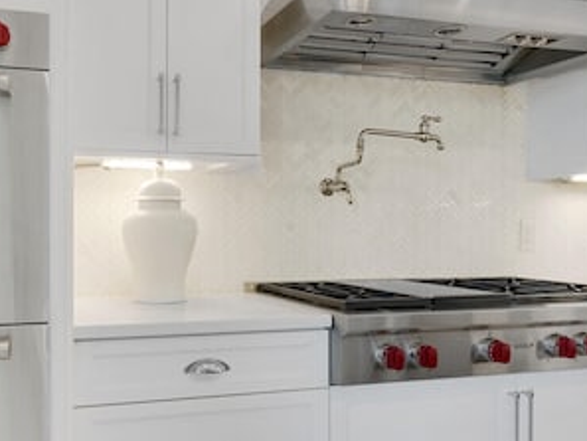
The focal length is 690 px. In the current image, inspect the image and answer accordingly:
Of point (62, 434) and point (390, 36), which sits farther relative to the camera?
point (390, 36)

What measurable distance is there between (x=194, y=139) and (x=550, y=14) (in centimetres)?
113

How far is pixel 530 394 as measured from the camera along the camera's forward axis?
87.1 inches

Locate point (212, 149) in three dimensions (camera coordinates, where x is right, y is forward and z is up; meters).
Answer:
(-0.25, 2.04, 0.21)

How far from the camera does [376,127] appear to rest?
9.09 feet

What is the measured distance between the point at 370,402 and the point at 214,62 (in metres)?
1.08

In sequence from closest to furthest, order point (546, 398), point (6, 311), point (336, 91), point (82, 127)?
point (6, 311) < point (82, 127) < point (546, 398) < point (336, 91)

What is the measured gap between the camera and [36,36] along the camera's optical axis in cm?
155

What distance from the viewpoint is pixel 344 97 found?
270cm

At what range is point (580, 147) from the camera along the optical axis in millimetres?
2847

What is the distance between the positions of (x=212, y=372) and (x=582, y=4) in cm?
159

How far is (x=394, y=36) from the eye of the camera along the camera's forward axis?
238 cm

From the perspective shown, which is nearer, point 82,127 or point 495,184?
point 82,127

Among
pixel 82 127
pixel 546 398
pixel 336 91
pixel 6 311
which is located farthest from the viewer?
pixel 336 91

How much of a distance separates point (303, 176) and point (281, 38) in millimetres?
556

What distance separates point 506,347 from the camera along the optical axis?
2129 mm

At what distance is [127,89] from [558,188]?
200cm

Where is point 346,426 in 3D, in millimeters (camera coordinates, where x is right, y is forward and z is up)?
(141, 1941, -572)

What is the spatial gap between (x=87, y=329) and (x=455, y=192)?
5.79ft

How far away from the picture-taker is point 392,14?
6.69 ft

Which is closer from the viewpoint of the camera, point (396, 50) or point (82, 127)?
point (82, 127)

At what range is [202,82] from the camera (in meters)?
2.03

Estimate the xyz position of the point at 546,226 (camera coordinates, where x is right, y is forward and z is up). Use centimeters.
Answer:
(103, 311, -3)
